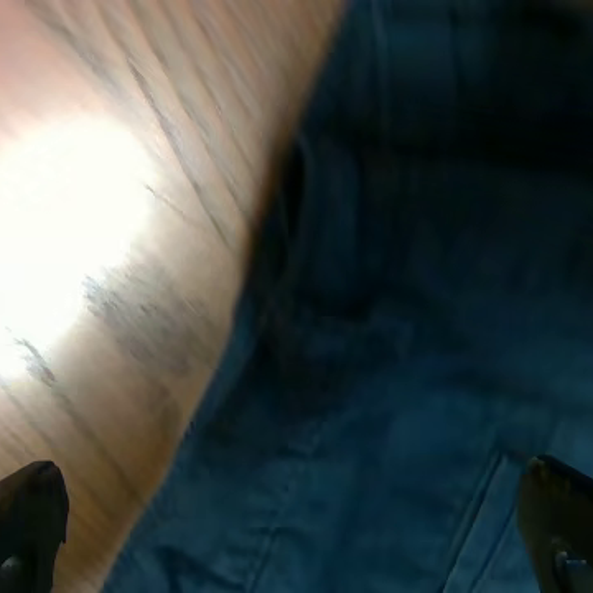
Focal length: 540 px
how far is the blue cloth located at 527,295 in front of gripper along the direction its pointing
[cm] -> Approx. 7.8 centimeters.
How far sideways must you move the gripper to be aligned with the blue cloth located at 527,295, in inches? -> Right: 2.9 inches.
